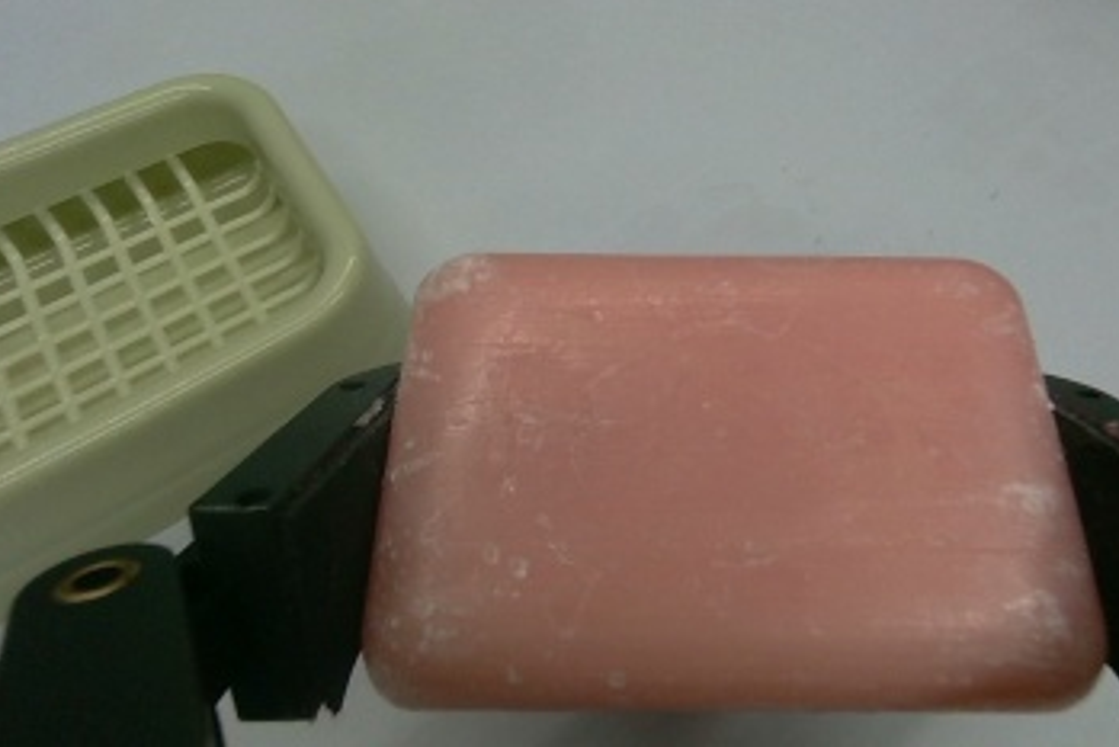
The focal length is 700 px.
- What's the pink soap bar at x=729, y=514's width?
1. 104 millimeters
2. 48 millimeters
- 2
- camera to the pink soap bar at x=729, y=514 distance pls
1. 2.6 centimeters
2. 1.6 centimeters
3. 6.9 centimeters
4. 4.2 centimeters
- 3
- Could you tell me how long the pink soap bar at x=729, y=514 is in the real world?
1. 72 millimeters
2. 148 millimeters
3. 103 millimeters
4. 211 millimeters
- 1
